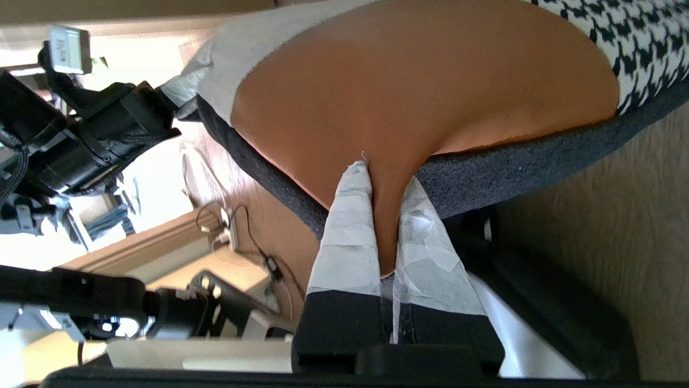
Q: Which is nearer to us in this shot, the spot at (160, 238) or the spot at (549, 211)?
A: The spot at (549, 211)
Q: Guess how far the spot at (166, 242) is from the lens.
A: ~1.54 m
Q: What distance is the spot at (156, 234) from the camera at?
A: ~1.56 m
